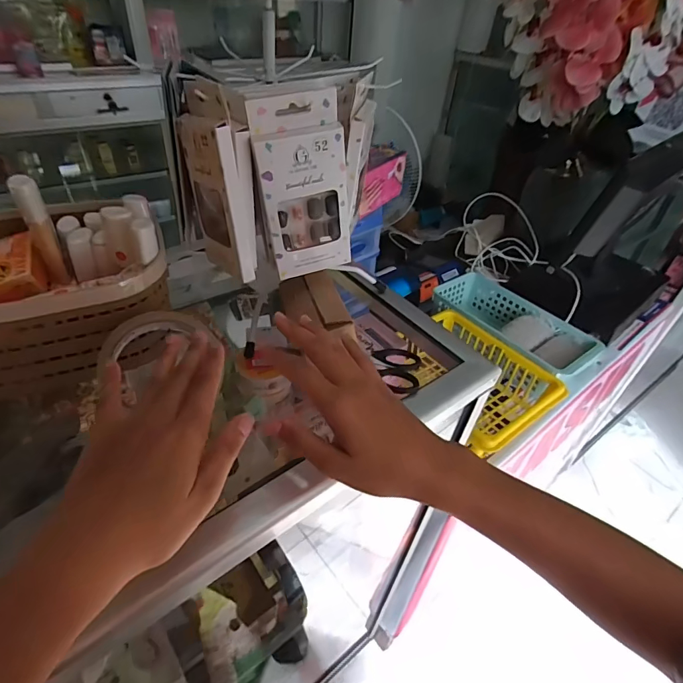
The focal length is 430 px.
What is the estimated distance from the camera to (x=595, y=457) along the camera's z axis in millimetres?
1569

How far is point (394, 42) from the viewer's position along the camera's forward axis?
81.06 inches

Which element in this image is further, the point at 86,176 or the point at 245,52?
the point at 86,176

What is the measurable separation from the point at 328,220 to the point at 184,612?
1110 mm

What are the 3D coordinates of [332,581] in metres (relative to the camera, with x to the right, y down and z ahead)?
(-0.026, 0.699, 1.248)

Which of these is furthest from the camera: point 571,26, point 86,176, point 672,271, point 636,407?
point 86,176

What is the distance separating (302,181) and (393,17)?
7.091 ft

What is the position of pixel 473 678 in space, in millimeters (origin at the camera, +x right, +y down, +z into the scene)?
(314, 798, 1016)

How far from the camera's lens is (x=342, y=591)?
1234 millimetres

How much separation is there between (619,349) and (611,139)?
47.3 centimetres

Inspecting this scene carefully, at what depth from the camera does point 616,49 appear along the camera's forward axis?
31.25 inches

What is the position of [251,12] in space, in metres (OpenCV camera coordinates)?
(-0.365, -1.339, 1.742)

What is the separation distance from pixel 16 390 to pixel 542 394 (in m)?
0.71

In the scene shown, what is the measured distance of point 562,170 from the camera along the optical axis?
1003 millimetres

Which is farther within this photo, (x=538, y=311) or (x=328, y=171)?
(x=538, y=311)

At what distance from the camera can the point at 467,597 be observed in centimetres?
105.7

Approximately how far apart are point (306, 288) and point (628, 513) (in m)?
1.58

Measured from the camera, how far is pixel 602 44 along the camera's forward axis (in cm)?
79.1

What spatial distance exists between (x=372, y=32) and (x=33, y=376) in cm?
216.8

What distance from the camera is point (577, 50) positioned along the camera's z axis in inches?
31.71

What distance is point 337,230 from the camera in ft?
1.23

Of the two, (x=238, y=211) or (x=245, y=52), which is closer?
(x=238, y=211)

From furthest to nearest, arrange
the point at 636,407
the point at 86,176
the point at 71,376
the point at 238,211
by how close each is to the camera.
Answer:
1. the point at 86,176
2. the point at 636,407
3. the point at 71,376
4. the point at 238,211
